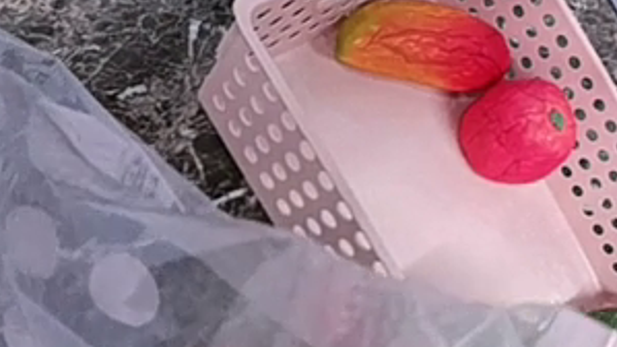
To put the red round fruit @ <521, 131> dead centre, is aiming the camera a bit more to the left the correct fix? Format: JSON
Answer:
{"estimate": "no"}
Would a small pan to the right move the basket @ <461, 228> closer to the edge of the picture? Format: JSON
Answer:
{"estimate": "no"}
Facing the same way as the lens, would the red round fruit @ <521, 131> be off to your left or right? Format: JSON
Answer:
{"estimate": "right"}
